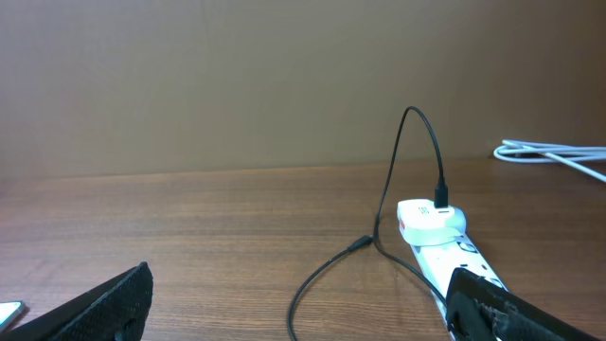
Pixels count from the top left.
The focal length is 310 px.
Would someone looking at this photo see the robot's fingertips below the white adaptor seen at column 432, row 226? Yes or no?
Yes
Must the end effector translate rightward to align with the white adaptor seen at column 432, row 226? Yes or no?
Yes
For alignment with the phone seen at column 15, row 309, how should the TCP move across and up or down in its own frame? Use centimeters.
Left: 32.0 cm; down: 21.3 cm
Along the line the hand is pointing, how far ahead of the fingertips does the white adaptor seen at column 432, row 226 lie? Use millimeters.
205 mm
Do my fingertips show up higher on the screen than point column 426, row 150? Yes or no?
No
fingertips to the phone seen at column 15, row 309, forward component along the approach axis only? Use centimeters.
17.2 cm
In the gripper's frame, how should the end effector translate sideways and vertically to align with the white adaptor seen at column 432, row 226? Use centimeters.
Right: 14.2 cm; down: 12.2 cm
